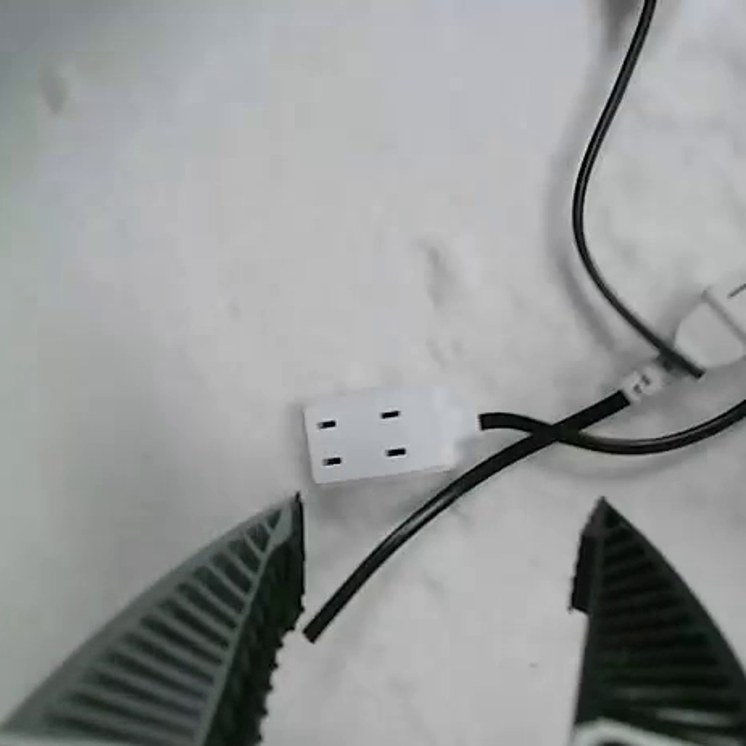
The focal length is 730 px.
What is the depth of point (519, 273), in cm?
23.5
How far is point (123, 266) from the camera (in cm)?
29.5
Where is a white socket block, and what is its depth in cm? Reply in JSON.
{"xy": [379, 440], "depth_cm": 22.8}
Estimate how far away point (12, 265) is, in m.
0.318
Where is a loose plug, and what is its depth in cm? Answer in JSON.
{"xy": [733, 316], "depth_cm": 21.0}
